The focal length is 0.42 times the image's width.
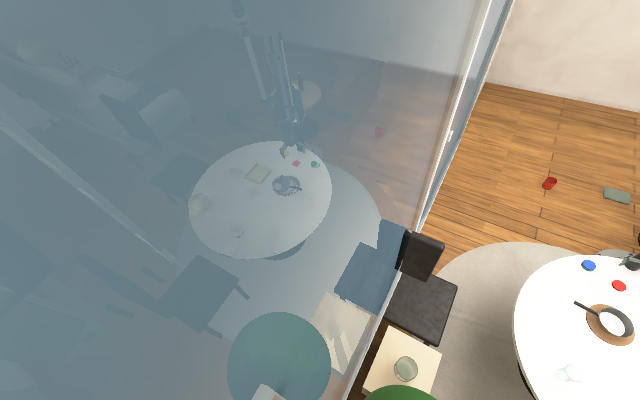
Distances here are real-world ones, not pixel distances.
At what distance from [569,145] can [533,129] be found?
414 mm

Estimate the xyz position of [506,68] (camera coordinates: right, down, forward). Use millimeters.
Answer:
(2529, -1783, 4020)

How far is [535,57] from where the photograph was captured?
12.335 feet

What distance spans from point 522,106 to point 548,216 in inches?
68.36

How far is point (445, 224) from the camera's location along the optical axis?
3.031 m

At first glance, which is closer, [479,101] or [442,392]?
[442,392]

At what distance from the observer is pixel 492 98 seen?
4067 mm

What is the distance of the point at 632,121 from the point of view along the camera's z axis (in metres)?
3.572

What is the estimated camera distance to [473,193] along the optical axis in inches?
126.45

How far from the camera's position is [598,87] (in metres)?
3.659

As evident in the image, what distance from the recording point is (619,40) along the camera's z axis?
325.1 cm

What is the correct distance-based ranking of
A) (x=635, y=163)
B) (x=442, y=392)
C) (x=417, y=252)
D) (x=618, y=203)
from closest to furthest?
(x=417, y=252)
(x=442, y=392)
(x=618, y=203)
(x=635, y=163)

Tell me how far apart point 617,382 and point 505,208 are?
177.8 centimetres

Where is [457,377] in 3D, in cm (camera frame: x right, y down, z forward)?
(104.3, 134.6, 224.8)

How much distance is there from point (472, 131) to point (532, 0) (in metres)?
1.532

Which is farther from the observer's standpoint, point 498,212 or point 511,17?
point 511,17

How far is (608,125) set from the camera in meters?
3.574

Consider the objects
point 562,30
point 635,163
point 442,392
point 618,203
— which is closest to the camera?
point 442,392

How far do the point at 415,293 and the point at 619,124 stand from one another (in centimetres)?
358.0

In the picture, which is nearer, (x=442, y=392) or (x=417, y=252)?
(x=417, y=252)

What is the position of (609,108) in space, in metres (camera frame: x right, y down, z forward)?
(3.646, -1.152, 3.734)

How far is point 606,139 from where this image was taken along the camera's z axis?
11.330 feet

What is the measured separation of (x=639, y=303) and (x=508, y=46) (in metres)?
3.353
